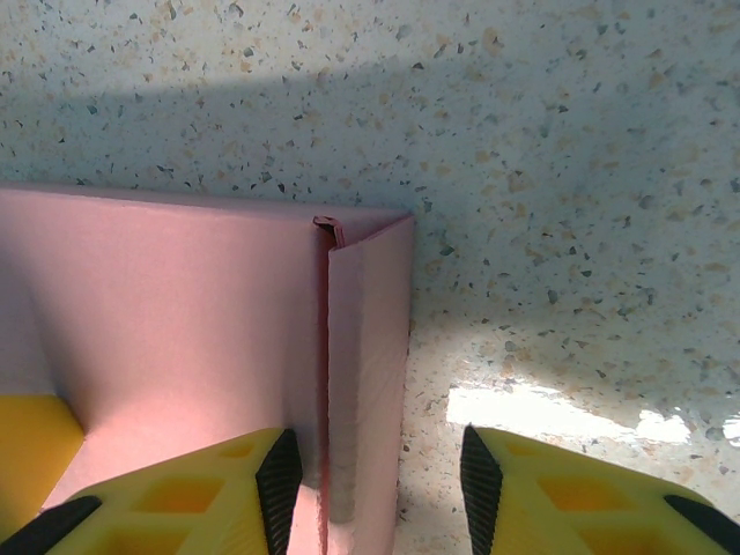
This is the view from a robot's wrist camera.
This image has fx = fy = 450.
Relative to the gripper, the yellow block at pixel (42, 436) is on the left.
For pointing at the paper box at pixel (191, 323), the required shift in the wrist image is up.
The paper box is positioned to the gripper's left.
